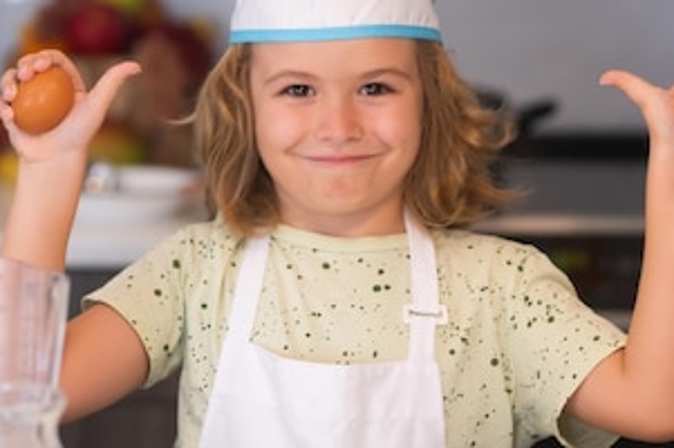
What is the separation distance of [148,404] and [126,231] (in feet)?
0.78

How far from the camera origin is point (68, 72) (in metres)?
1.69

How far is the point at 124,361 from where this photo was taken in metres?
1.87

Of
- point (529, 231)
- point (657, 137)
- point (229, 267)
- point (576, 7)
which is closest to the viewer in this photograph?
point (657, 137)

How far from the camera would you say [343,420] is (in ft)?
5.96

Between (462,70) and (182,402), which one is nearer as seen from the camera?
(182,402)

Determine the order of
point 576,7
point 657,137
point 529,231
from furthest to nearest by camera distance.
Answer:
1. point 576,7
2. point 529,231
3. point 657,137

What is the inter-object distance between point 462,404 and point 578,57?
1.63m

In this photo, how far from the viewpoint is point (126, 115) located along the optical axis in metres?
3.23

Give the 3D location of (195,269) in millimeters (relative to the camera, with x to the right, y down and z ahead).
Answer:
(-131, 43, 1948)

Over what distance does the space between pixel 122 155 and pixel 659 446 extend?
3.08ft

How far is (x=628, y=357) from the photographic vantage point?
174 centimetres

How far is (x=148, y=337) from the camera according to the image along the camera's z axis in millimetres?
1891

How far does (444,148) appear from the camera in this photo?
1937 millimetres

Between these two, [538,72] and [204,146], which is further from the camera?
[538,72]

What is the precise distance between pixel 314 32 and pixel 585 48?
1.68 metres

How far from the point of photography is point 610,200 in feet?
9.92

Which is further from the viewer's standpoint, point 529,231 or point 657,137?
point 529,231

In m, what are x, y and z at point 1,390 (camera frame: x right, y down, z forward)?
(-0.20, 0.10, 1.28)

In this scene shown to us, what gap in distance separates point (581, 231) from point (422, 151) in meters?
0.96

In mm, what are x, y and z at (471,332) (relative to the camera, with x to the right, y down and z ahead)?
(121, 98, 1884)

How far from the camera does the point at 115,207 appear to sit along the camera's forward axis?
9.54ft

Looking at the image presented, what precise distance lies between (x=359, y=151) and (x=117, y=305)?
26 centimetres
